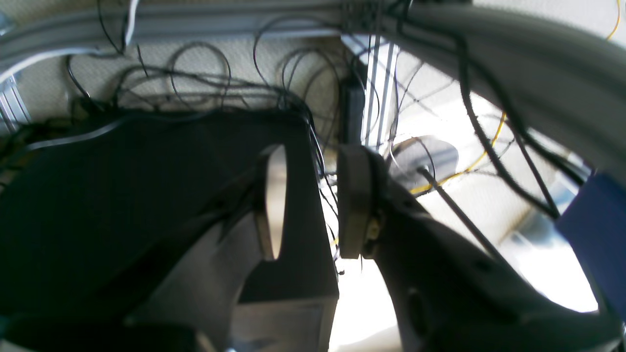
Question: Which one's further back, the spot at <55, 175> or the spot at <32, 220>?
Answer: spot at <55, 175>

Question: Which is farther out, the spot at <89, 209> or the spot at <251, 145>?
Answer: spot at <251, 145>

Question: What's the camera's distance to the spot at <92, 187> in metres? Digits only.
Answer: 0.344

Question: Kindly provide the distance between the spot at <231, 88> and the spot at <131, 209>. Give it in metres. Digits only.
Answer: 0.283

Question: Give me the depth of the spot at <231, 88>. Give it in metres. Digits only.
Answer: 0.502

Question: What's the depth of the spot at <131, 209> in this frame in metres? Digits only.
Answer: 0.320

